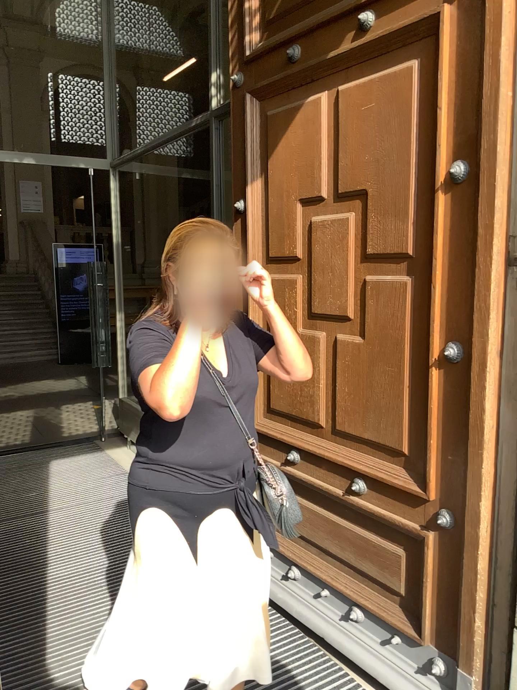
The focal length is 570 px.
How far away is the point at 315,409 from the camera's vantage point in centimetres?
228

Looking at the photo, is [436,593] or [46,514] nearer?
[436,593]

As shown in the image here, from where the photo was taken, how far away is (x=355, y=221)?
6.60ft

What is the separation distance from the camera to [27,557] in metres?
2.90

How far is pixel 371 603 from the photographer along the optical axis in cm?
207

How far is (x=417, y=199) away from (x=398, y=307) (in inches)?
13.5

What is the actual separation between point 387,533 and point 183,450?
3.04 ft

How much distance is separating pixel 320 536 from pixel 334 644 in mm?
389

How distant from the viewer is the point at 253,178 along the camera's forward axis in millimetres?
2457

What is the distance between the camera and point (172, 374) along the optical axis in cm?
132

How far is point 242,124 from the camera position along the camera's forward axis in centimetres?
250

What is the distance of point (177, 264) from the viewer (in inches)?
56.0

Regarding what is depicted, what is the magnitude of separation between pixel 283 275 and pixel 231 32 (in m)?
1.10

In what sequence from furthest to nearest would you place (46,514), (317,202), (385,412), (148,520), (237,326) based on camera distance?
(46,514), (317,202), (385,412), (237,326), (148,520)

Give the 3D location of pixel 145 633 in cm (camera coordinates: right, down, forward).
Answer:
(-29, 77, 149)

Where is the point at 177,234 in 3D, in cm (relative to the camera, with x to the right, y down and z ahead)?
(-20, -26, 146)

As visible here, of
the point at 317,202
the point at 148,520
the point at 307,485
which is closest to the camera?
the point at 148,520

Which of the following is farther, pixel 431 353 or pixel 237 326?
pixel 431 353

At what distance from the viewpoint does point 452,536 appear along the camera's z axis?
1777 mm

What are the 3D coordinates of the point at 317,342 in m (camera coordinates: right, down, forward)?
(0.23, 0.02, 2.21)

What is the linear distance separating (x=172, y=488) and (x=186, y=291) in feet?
1.69

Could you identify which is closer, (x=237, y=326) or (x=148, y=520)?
(x=148, y=520)

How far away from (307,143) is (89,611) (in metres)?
2.15
